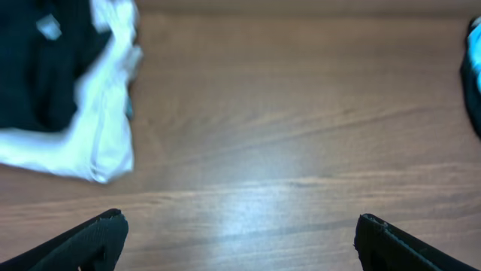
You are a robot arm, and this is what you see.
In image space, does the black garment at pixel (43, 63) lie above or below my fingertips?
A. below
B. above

B

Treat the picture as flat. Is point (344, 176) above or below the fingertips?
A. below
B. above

B

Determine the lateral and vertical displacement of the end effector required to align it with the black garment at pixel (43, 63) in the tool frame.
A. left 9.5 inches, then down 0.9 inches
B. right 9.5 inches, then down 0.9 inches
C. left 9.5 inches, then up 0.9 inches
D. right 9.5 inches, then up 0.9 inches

C

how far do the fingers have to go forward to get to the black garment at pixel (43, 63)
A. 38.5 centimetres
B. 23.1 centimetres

B

